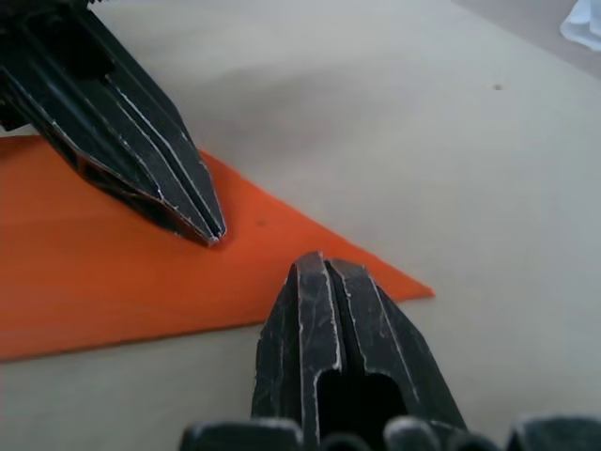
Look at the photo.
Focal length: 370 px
Tell me how far into the scene pixel 234,183 sits, measured from the camera. A rough figure will do.
Answer: Approximately 120 millimetres.
Give an estimate of the distance between pixel 234,183 and pixel 57,382. A rough figure will do.
Answer: About 71 millimetres.
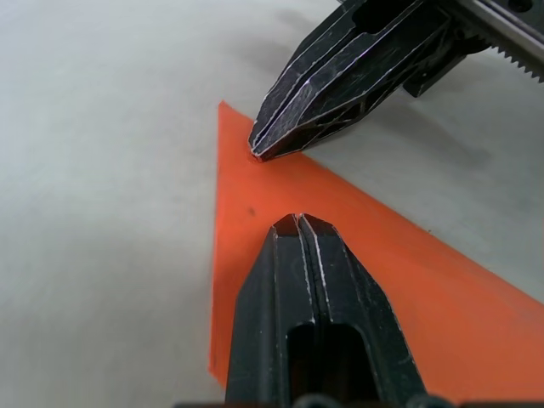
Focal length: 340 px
Tell me how far into the scene pixel 210,271 sits, measured from the camera. A rough figure will do.
Answer: Approximately 93 millimetres.
Give an estimate of the distance between pixel 112,306 and pixel 124,358. A rough figure will do.
Answer: About 14 millimetres.
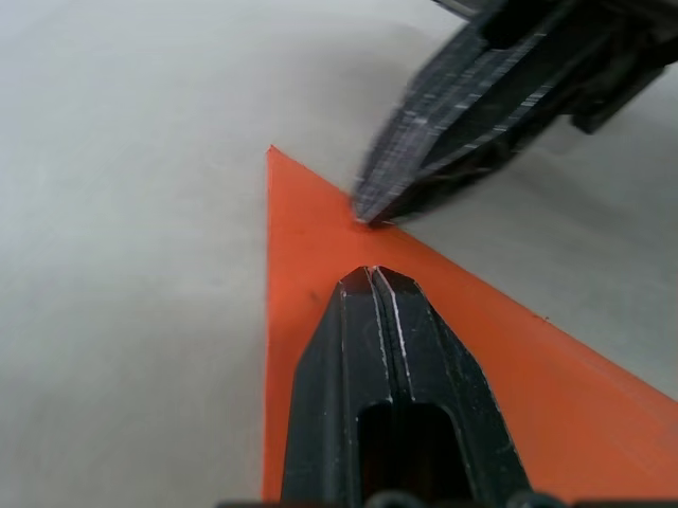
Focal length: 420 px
Tell me how far into the scene pixel 248,159 sits, measured from the camera. A rough figure will do.
Answer: Approximately 124 millimetres.
Give an estimate of the distance between pixel 599,223 and pixel 371,337. A rough figure will do.
Answer: About 86 millimetres.
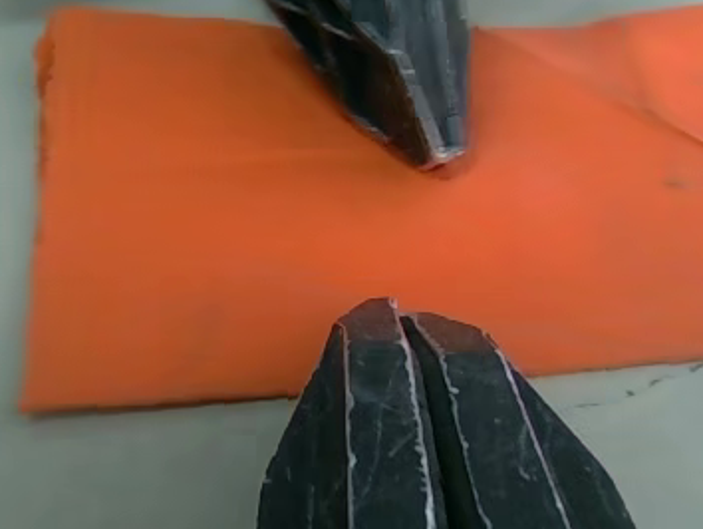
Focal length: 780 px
Tell me how far into the scene pixel 171,339 sits, measured from the camera. A rough figure will do.
Answer: Approximately 102 millimetres.
Give an estimate of the distance between pixel 34,102 and pixel 171,339. A rough figure will do.
Answer: About 48 millimetres.
